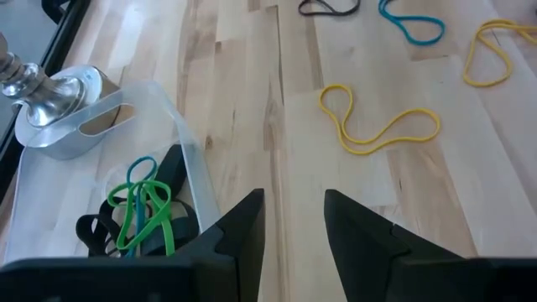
To line up with the bin seen at (181,159), the gripper must shift left.
